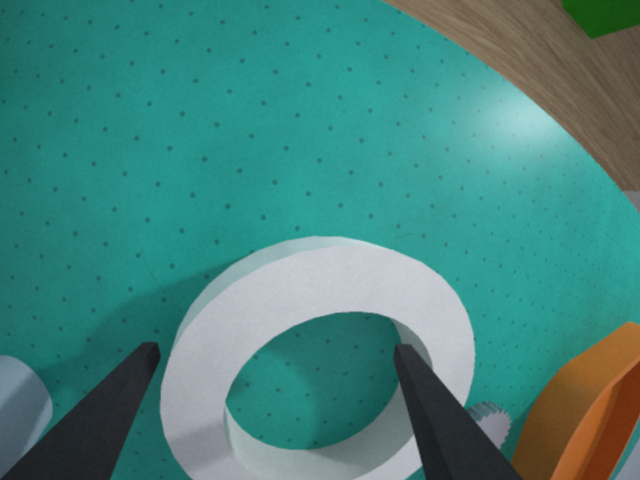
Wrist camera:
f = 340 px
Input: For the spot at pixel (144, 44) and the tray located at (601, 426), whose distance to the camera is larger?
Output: My answer is the tray located at (601, 426).
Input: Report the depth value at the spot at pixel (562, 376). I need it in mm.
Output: It's 172 mm away.
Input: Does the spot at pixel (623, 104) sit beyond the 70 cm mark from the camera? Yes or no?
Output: yes
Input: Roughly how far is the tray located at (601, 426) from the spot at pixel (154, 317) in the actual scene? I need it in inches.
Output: Just about 16.5 in.
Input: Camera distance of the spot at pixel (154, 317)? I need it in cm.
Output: I'd say 10.5 cm.
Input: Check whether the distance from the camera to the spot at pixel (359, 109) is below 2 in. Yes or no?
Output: no
